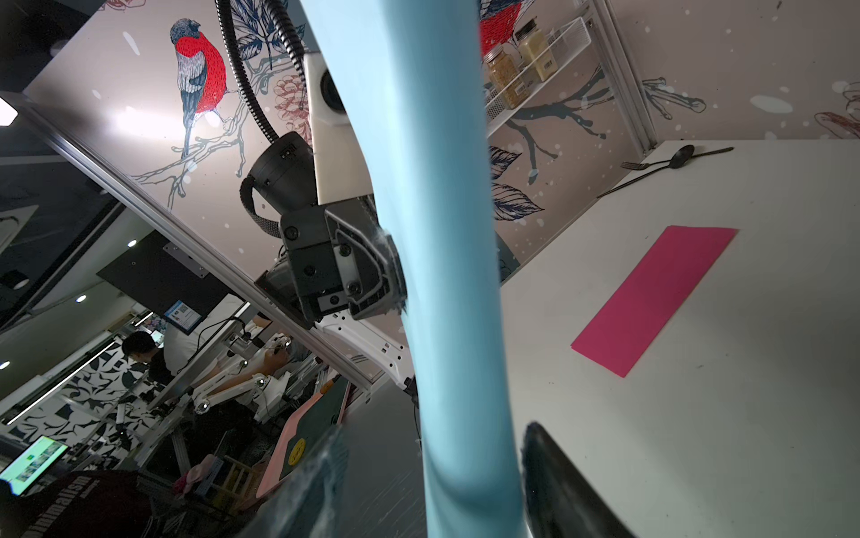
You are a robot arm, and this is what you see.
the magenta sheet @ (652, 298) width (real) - 4 in.
